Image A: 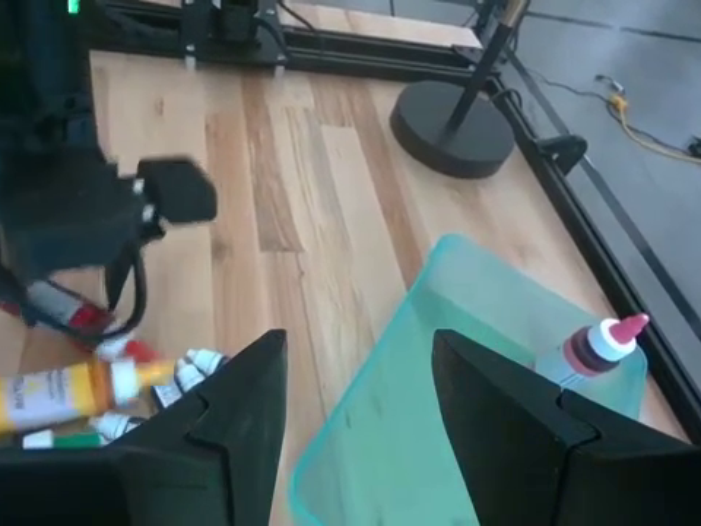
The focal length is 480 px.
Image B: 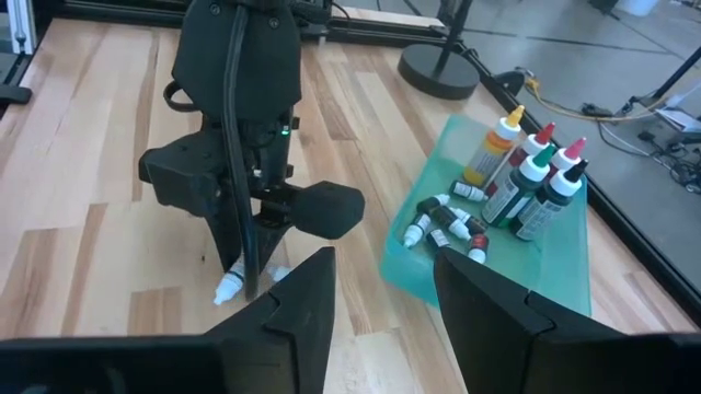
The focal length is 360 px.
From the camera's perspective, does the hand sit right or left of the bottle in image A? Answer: right
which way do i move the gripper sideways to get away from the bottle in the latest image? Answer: left
